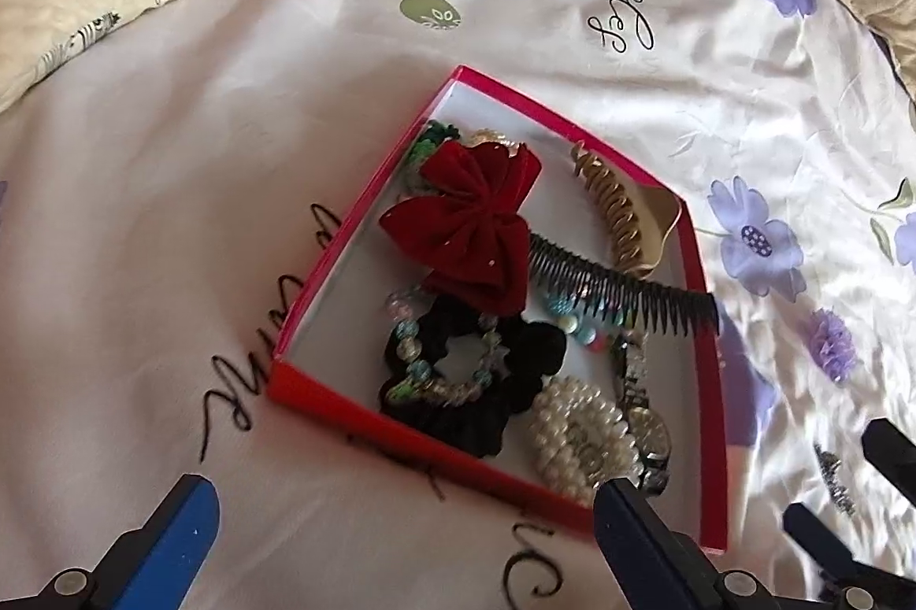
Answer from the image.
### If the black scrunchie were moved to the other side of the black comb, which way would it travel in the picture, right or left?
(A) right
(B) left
A

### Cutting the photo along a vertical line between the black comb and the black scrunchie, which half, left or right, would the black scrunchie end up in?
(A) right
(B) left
B

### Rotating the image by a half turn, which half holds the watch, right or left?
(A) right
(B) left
B

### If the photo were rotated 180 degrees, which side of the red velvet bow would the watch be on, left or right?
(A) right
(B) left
B

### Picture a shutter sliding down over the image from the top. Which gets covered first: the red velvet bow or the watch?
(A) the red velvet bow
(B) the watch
A

